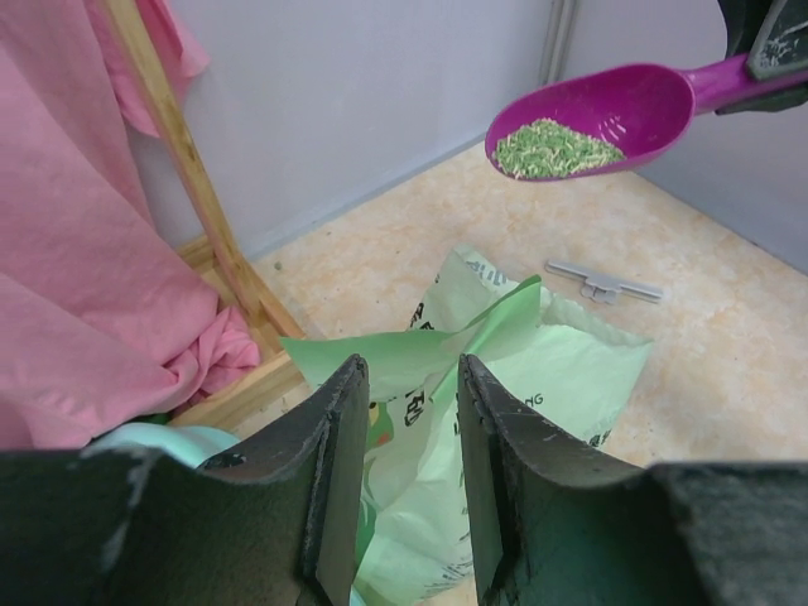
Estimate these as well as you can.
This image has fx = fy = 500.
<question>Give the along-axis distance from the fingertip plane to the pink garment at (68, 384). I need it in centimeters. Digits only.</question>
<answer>8.7</answer>
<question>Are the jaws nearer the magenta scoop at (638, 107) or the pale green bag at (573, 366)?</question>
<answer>pale green bag</answer>
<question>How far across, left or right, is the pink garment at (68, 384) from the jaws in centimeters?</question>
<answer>left 23.3</answer>
